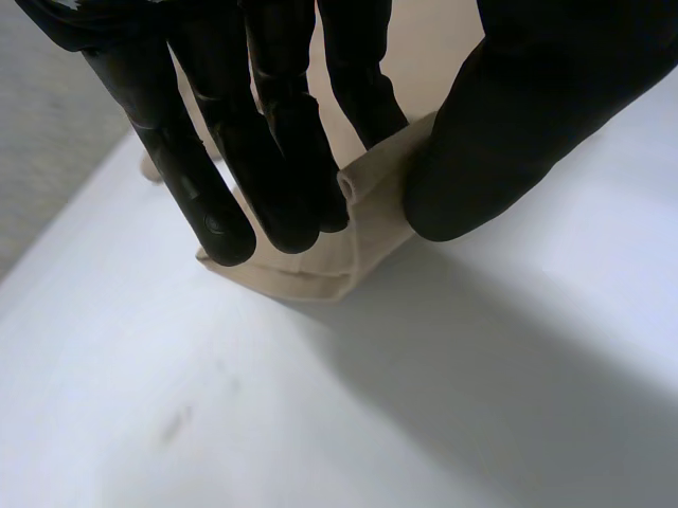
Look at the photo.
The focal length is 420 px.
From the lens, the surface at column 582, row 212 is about 23.3 centimetres away.
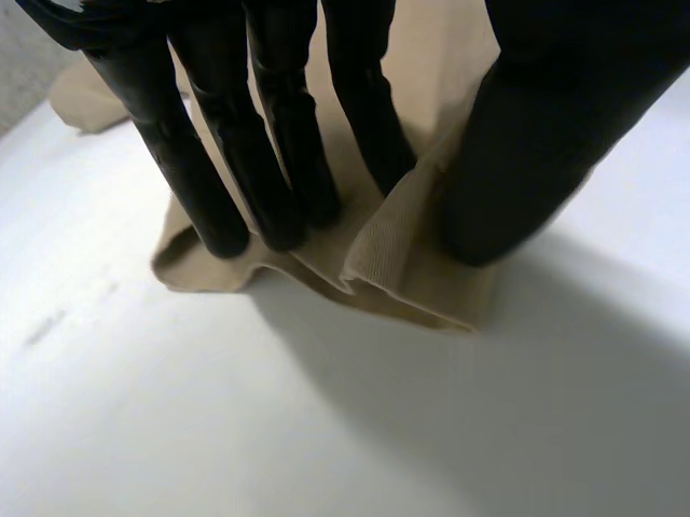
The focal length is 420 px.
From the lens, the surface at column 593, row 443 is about 14.2 centimetres away.
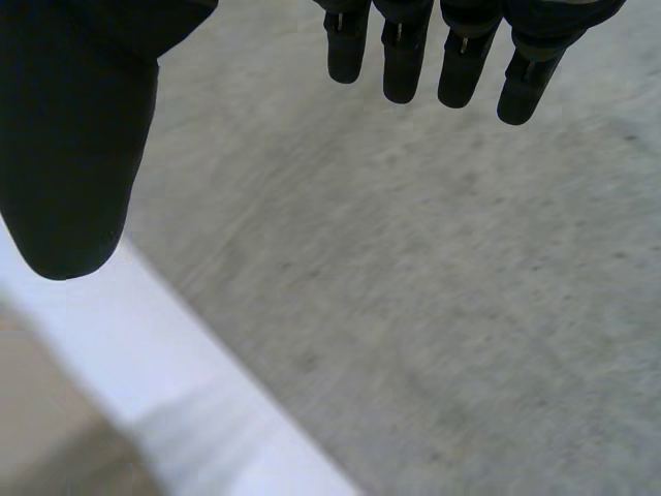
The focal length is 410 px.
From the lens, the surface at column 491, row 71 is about 53.5 centimetres away.
